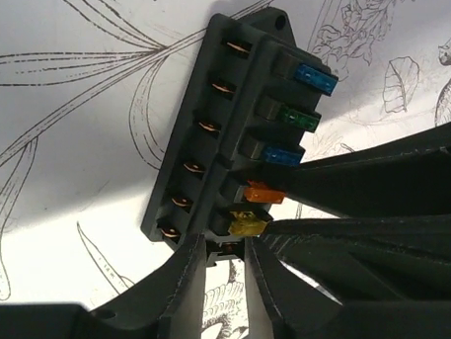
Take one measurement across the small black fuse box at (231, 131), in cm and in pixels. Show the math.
Real size ≈ 5.1 cm
Endpoints: (180, 110), (300, 160)
Size in the image = √((300 - 180)² + (160 - 110)²) = 130 px
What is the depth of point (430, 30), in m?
0.225
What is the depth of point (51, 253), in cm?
14.9
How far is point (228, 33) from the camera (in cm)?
13.7
